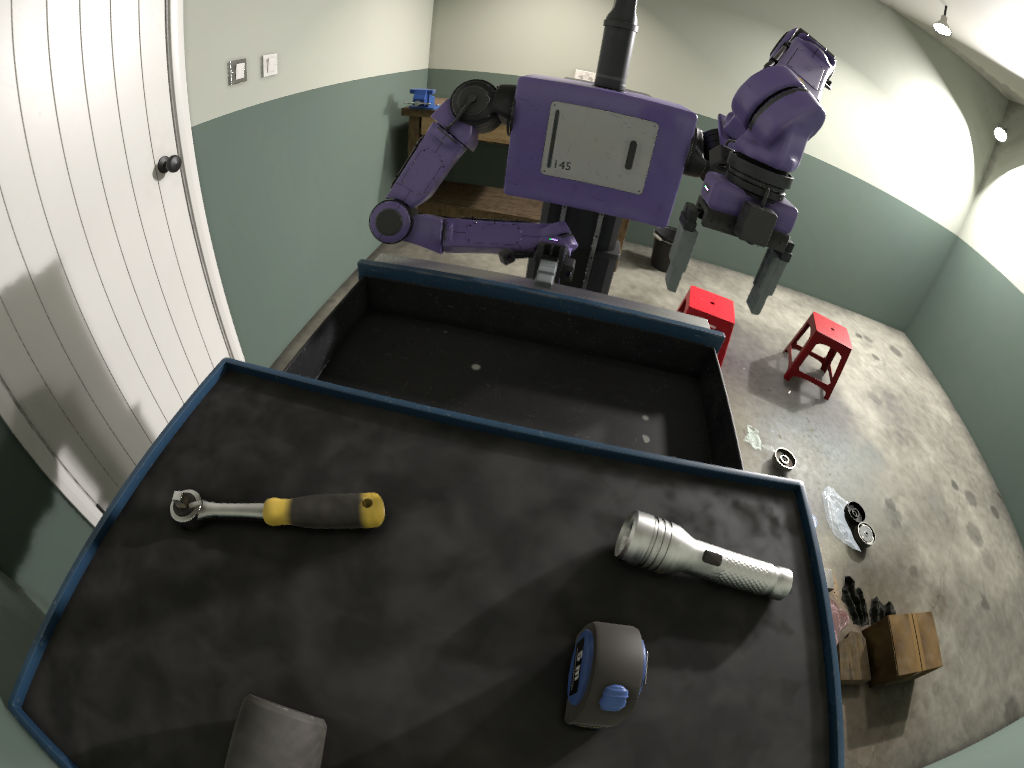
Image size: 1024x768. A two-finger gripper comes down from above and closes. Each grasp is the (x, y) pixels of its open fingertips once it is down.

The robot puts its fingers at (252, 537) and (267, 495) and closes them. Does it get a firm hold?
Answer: Yes

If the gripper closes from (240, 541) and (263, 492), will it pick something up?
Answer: Yes

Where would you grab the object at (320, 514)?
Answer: [[268, 539], [276, 495]]

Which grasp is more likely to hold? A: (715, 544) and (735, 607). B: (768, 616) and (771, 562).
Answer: A

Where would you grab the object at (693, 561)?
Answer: [[698, 607], [705, 534]]

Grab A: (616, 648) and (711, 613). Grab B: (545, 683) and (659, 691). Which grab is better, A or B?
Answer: B

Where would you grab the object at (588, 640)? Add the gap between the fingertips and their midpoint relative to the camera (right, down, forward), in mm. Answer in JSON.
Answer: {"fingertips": [[559, 669], [649, 679]], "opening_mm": 62, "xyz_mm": [60, 189, 242]}

